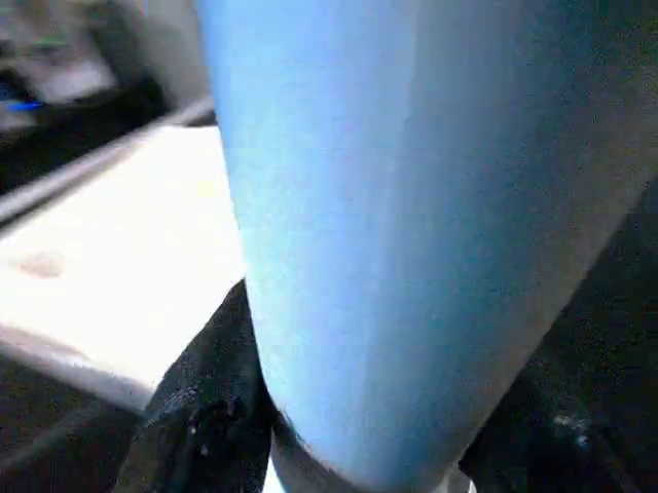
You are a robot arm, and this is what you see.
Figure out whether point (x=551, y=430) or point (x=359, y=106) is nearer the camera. Point (x=359, y=106).
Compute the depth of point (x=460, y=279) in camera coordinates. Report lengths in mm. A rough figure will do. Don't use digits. Forty-five millimetres.
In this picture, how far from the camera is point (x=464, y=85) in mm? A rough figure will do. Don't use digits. Thirty-four millimetres.
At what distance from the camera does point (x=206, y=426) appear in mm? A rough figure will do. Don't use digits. Sixty-one millimetres.
